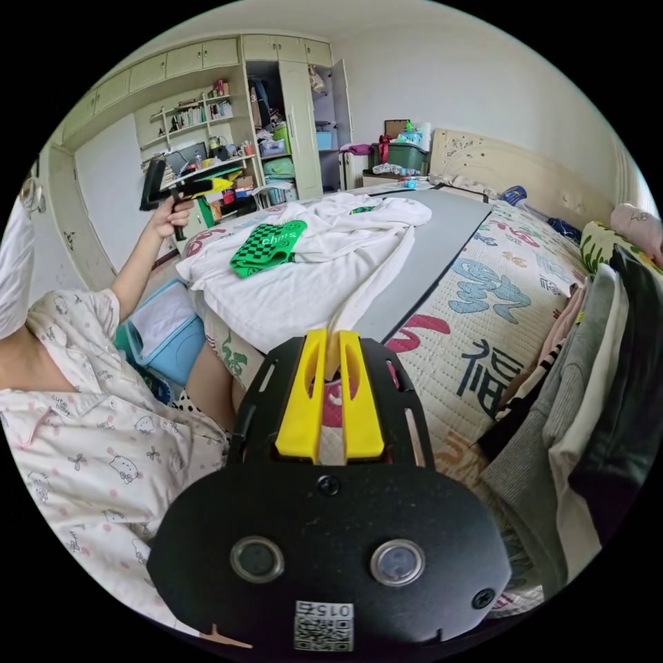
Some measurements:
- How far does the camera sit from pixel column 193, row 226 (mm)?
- 1794 mm
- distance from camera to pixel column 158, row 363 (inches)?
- 25.5 in
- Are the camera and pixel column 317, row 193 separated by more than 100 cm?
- Yes
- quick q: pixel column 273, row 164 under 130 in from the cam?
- Yes
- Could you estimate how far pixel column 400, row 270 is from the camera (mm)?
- 304 mm
